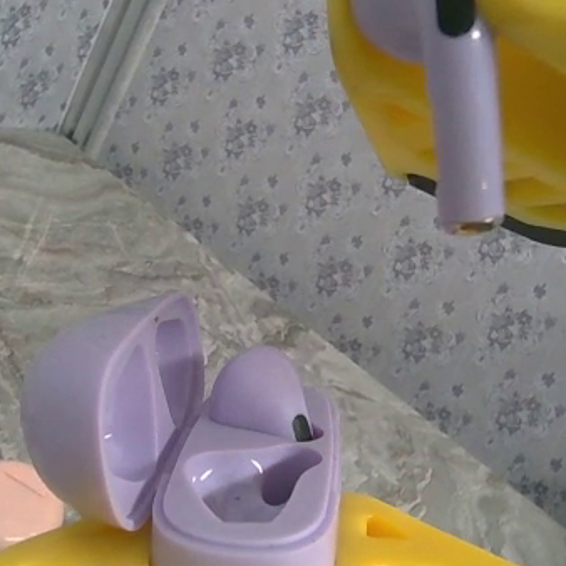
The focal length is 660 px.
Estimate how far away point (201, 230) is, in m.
0.783
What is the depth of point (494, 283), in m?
0.642
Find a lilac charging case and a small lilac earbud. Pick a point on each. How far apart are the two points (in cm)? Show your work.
Lilac charging case: pixel (238, 494), depth ≈ 7.9 cm
Small lilac earbud: pixel (257, 391), depth ≈ 8.7 cm
Gap across the image ≈ 1.1 cm
Depth gap = 8.7 - 7.9 = 0.8 cm
Straight-line distance = √(gap across the image² + depth gap²) = √(1.1² + 0.8²) = 1.4 cm
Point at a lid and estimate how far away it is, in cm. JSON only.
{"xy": [116, 382], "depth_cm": 7.0}
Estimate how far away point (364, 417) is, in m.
0.561
